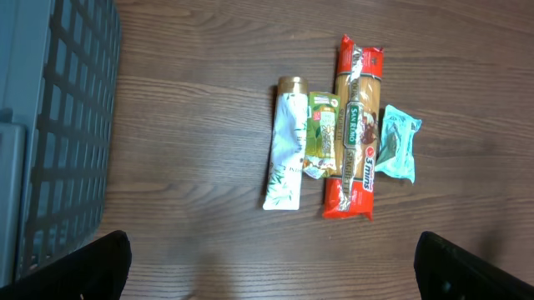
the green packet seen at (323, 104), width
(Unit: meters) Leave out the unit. 0.043
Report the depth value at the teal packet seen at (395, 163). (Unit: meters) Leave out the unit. 0.468
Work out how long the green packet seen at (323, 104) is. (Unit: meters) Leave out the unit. 0.139
